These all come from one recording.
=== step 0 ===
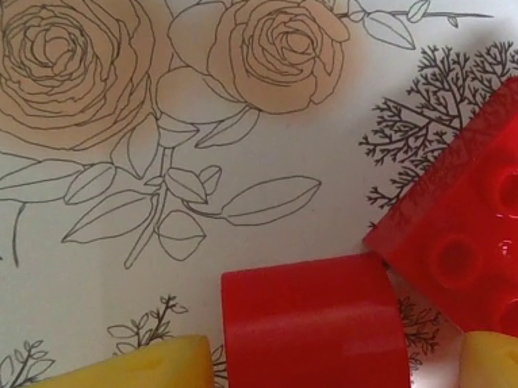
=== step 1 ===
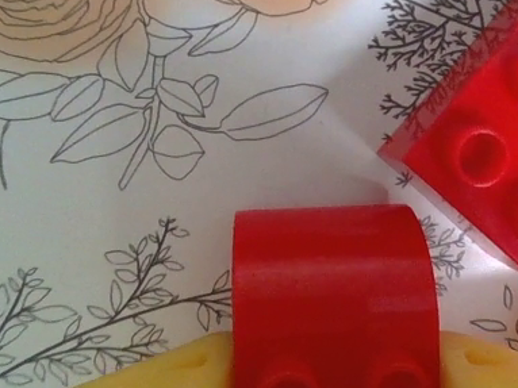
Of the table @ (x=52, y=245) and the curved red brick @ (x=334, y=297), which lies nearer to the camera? The curved red brick.
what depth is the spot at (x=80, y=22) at 3.7 inches.
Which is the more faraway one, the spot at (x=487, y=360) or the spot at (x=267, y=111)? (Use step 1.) The spot at (x=267, y=111).
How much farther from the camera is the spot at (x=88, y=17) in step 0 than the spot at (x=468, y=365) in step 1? 1.1 inches.
